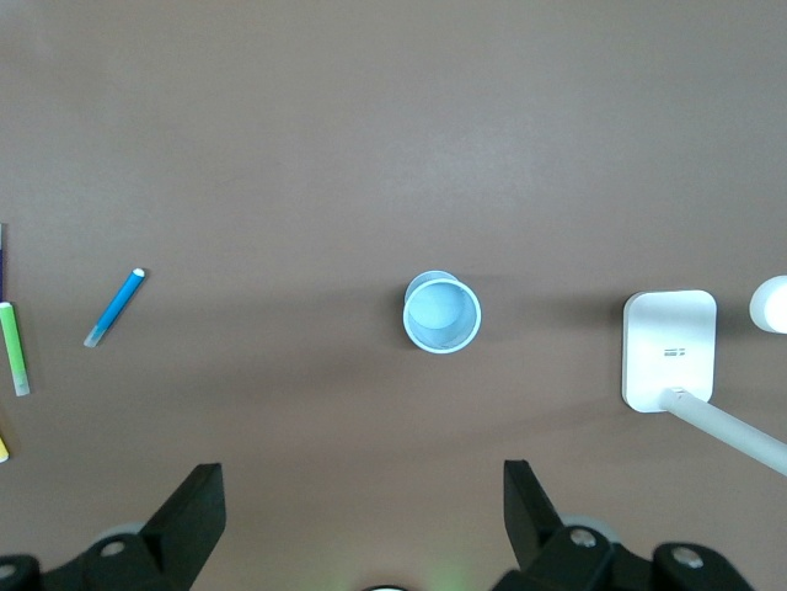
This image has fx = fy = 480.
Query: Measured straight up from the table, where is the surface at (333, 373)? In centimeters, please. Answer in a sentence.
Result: Its height is 0.0 cm.
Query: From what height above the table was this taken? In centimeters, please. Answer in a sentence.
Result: It's 64.2 cm up.
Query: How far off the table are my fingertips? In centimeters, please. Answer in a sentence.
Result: The tips are 48.9 cm up.
